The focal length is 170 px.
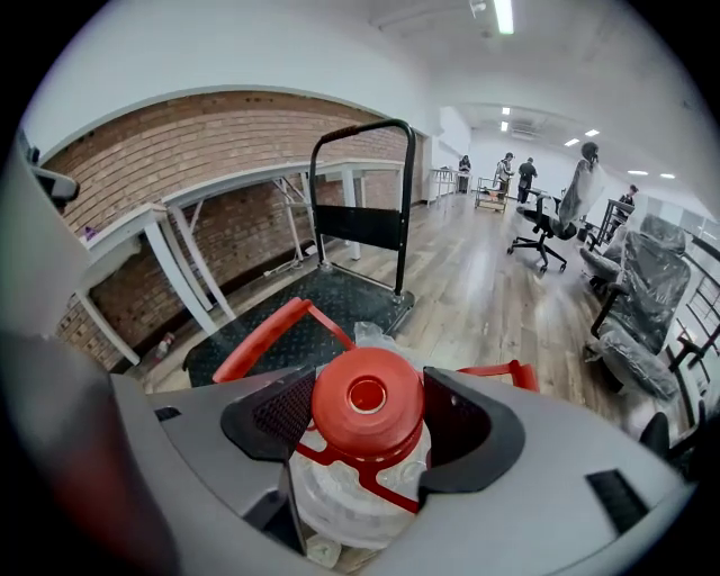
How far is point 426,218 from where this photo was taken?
2.389m

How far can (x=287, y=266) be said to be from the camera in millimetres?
1419

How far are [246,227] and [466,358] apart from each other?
160.5 centimetres

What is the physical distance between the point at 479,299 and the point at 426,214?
219.1 centimetres

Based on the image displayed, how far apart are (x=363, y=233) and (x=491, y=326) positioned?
30.88 inches

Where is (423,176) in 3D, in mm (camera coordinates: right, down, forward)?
(1188, -2306, 3058)

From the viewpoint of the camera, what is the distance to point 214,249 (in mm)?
949

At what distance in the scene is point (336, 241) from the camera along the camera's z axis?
1.800 m

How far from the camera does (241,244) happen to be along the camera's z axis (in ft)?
3.630

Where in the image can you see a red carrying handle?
(268, 334)

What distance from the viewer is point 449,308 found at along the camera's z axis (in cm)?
88.5

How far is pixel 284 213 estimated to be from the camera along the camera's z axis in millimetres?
1301

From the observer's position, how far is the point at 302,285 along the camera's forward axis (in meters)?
0.852

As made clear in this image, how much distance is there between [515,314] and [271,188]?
6.246 feet

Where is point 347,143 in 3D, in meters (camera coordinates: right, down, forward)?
(-0.207, -1.547, 1.499)

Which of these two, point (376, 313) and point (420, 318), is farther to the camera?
point (420, 318)

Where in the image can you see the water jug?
(343,496)

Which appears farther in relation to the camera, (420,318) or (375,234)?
(420,318)

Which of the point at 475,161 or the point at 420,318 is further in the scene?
the point at 475,161
